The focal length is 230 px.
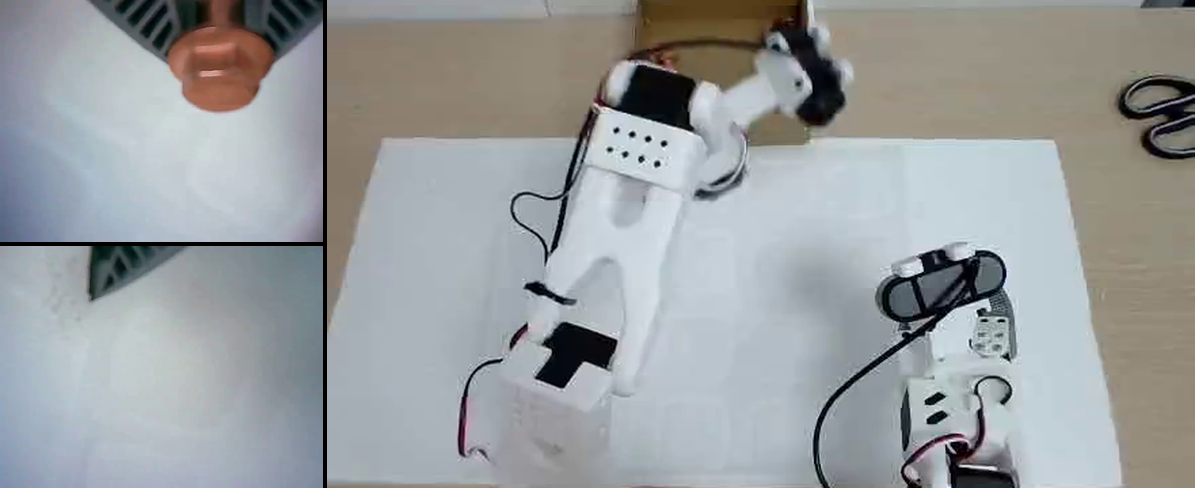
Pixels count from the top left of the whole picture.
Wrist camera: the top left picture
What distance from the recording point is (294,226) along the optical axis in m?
0.219

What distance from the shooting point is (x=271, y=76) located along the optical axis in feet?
0.677

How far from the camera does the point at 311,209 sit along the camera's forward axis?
0.213 meters

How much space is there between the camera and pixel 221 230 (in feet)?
0.785
